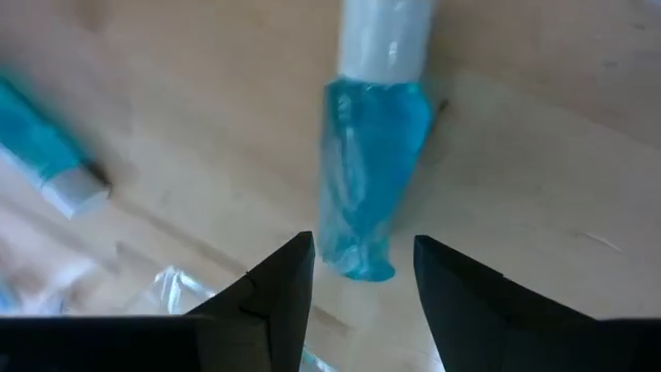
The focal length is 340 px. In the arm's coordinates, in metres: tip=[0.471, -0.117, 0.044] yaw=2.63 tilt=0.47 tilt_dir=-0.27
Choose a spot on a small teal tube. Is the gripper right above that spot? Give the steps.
Small teal tube: pixel (368, 177)
Spot straight below the gripper: (364, 247)
Offset right in the picture: about 0.001 m
Offset up in the picture: about 0.026 m
Picture right, in the arm's axes = (cos(yaw), sin(yaw)) = (cos(2.63), sin(2.63)) = (-0.872, 0.490)
Picture up, in the arm's axes = (-sin(yaw), cos(yaw)) = (-0.490, -0.872)
Move = offset right * picture right + offset up * picture up = 0.001 * (-0.872, 0.490) + 0.026 * (-0.490, -0.872) = (-0.014, -0.022) m
New position = tip + move = (0.471, -0.117) + (-0.014, -0.022) = (0.457, -0.139) m
Length of the move = sqrt((-0.014)^2 + (-0.022)^2) = 0.026 m
Lined up (within 0.02 m)? 0.026 >= 0.02, so no
